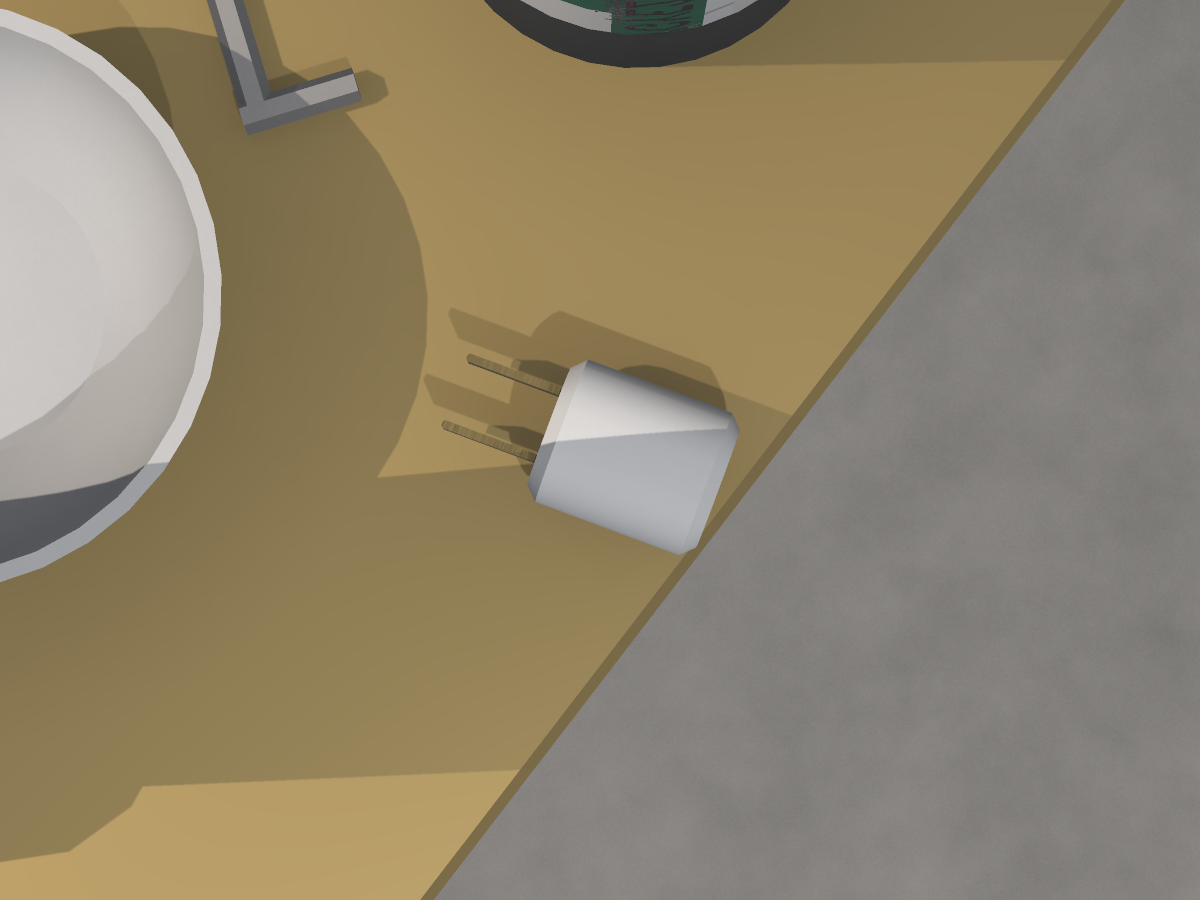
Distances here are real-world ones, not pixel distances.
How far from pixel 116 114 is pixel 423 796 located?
0.134m

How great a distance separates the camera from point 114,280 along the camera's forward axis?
25.83 inches

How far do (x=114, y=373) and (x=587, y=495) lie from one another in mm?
89

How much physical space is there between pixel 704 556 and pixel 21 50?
0.830 m

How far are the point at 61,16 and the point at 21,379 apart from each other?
67 millimetres

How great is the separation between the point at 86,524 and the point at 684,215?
4.87 inches

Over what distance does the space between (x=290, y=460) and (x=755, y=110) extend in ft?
0.349

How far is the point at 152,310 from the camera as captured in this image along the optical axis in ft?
2.131

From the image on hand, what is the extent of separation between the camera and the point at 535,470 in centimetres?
64.3

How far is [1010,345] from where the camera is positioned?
1449 millimetres

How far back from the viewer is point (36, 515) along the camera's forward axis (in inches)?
25.29

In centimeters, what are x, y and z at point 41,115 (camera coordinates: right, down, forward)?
(-10.0, -6.0, 65.0)

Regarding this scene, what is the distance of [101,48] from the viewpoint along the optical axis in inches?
26.12

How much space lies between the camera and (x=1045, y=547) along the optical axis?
144.5 cm

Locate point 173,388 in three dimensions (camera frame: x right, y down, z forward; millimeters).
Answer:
(-75, -11, 637)

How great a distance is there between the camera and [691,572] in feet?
4.741

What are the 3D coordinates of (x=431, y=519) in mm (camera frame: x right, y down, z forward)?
(-31, 13, 660)

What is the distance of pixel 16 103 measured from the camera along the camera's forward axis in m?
0.649
